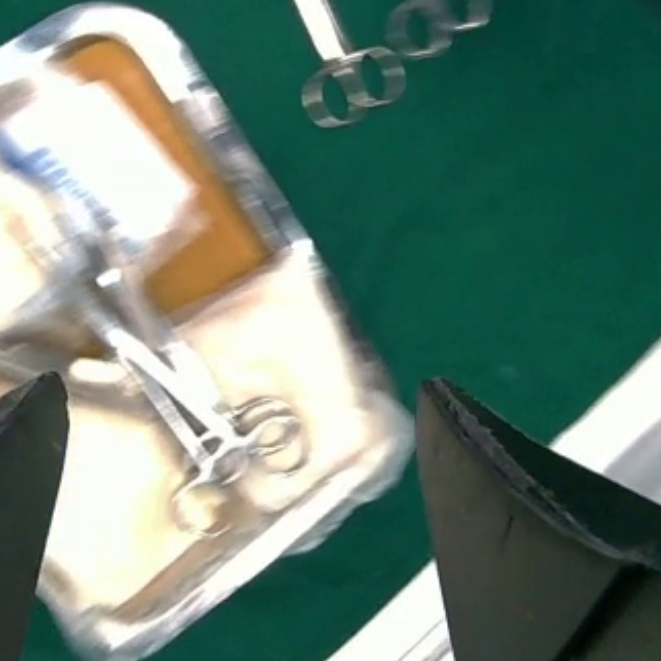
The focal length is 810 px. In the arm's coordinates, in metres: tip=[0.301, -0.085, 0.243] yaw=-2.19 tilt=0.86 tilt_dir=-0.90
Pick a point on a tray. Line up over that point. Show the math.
Tray: at (101, 17)
Where the gripper would land: (114, 307)
Offset right in the picture: about -0.004 m
Offset up in the picture: about 0.125 m
Picture right, in the arm's axes = (cos(yaw), sin(yaw)) = (cos(-2.19), sin(-2.19)) = (-0.580, -0.814)
Picture up, in the arm's axes = (-sin(yaw), cos(yaw)) = (0.814, -0.580)
Move = offset right * picture right + offset up * picture up = -0.004 * (-0.580, -0.814) + 0.125 * (0.814, -0.580) = (0.104, -0.069) m
New position = tip + move = (0.301, -0.085) + (0.104, -0.069) = (0.405, -0.154) m
Length of the move = sqrt(0.104^2 + (-0.069)^2) = 0.125 m
Lined up before moving (within 0.02 m)? 0.125 >= 0.02, so no
